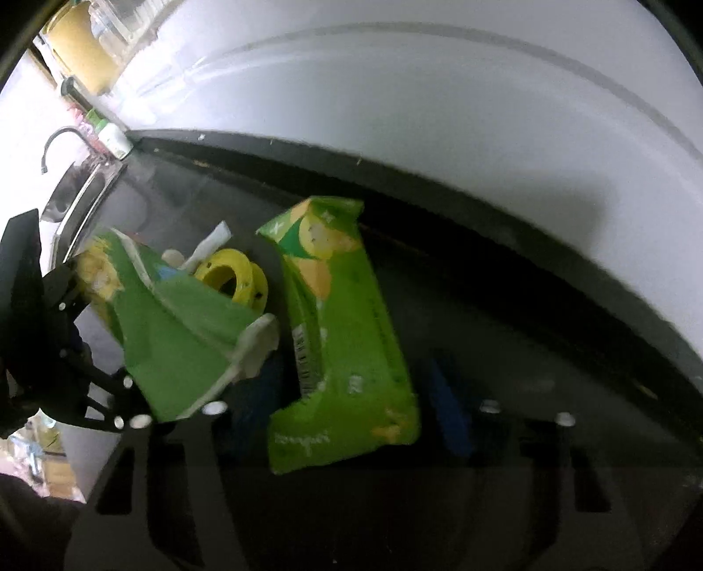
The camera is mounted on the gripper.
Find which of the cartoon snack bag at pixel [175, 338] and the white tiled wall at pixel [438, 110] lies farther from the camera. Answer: the cartoon snack bag
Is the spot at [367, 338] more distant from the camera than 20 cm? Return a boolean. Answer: false
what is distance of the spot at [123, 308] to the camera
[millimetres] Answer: 102 mm
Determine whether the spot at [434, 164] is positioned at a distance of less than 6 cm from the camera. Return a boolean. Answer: false
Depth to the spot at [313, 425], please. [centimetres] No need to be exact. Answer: 9 cm
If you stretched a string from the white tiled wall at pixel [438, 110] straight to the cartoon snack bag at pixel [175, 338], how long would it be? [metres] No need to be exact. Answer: 0.15 m
